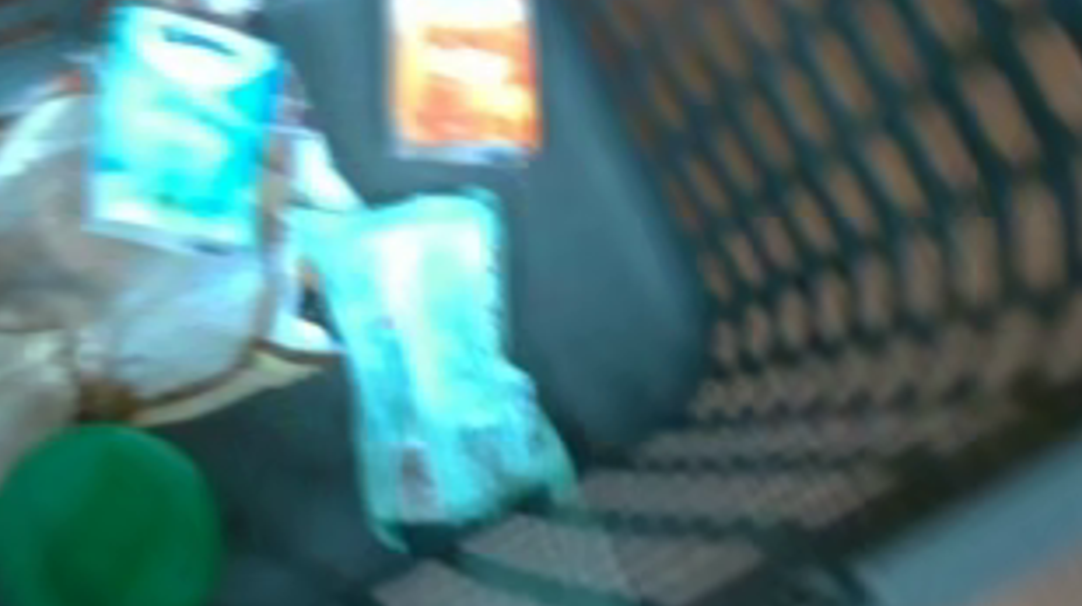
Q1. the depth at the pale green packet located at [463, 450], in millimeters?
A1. 414mm

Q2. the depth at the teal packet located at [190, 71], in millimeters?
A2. 367mm

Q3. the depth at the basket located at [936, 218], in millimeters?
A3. 333mm

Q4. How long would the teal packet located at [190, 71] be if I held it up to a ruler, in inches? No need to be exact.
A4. 3in

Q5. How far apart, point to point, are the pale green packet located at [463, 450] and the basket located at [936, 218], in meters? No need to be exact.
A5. 0.18m

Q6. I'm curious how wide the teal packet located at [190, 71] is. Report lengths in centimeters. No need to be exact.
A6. 5cm

